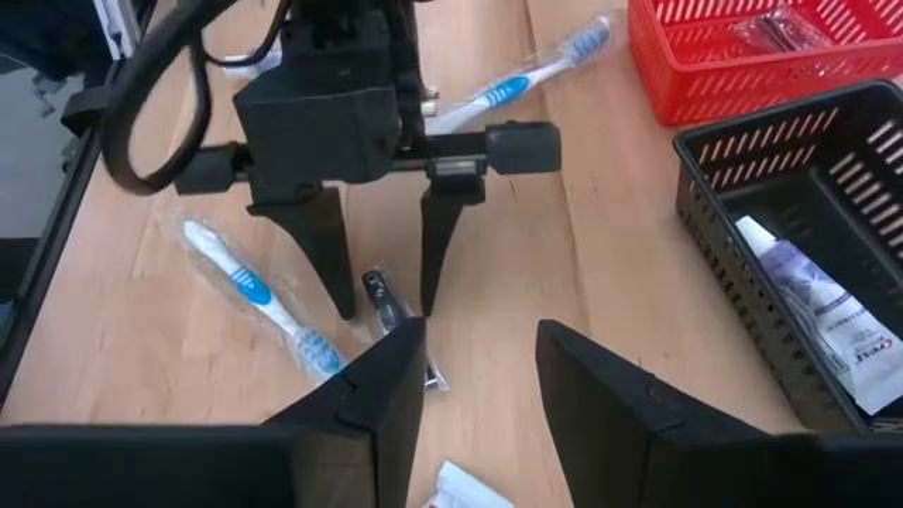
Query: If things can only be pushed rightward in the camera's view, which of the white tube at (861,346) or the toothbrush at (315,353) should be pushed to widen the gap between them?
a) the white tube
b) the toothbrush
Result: a
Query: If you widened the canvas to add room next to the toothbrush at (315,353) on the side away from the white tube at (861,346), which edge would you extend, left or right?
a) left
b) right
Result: a
